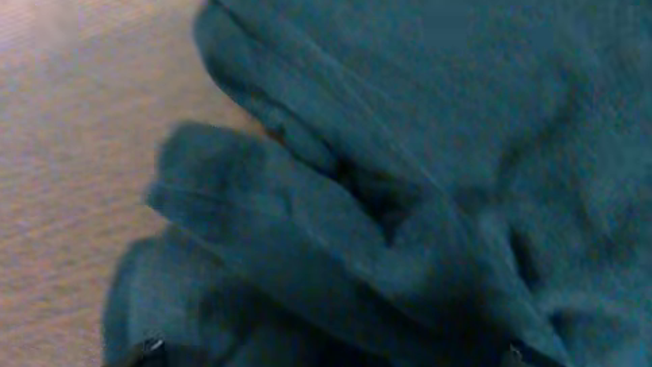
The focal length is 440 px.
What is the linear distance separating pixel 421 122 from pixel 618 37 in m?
0.063

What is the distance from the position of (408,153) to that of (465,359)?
0.059 m

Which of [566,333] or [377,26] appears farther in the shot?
[377,26]

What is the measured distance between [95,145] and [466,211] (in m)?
0.132

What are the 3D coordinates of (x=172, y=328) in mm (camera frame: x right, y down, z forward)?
(-44, 42, 124)

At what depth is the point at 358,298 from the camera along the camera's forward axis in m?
0.113

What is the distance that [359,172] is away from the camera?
13.2cm

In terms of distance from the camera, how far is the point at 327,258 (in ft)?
0.383

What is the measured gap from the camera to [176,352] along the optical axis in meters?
0.121

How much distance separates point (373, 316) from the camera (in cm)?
11.1

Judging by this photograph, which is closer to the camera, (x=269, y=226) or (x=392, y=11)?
(x=269, y=226)

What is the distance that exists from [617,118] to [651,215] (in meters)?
0.031

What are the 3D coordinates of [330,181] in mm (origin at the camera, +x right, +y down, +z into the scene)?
(1, 0, 130)

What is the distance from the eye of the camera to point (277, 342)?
0.118 metres

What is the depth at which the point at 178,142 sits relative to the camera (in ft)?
0.505

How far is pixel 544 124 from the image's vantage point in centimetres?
12.3

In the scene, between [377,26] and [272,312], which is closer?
[272,312]

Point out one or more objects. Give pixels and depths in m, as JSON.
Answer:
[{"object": "black T-shirt", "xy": [446, 165], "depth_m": 0.127}]
